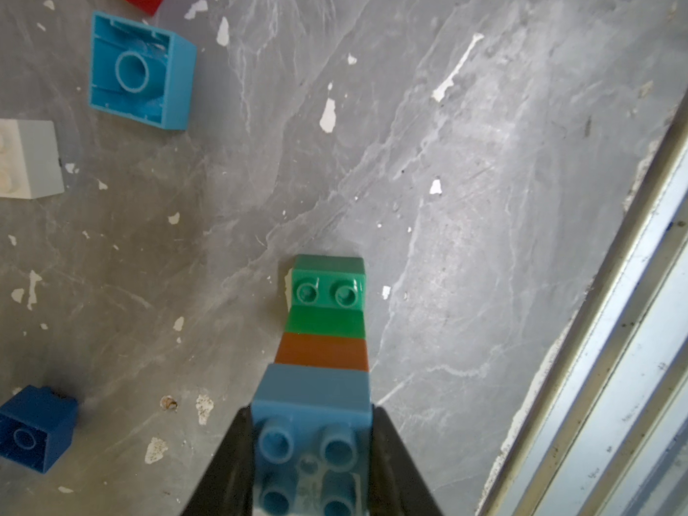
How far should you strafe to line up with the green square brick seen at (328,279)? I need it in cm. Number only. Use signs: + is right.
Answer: 1.0
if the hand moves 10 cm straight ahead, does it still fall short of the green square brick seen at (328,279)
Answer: Nope
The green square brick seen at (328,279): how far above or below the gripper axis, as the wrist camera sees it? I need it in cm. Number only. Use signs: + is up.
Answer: 1.7
